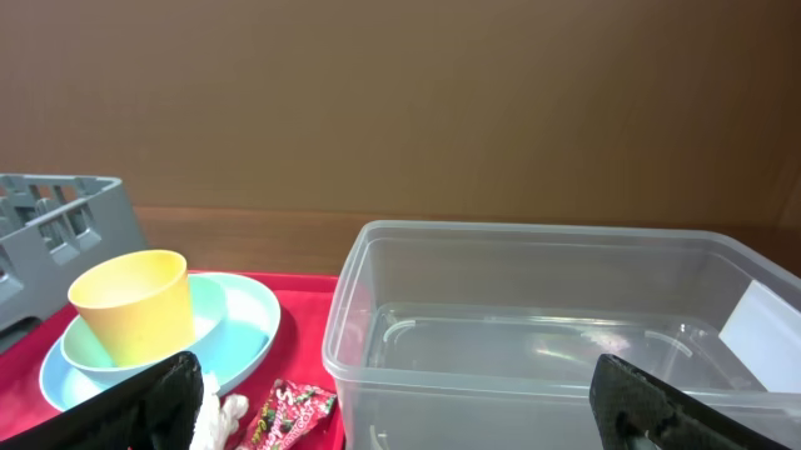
fingertips—the small yellow cup distance in inches? 10.5 inches.
Under 20 inches from my fingertips to the pale blue round plate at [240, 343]? Return a boolean. True
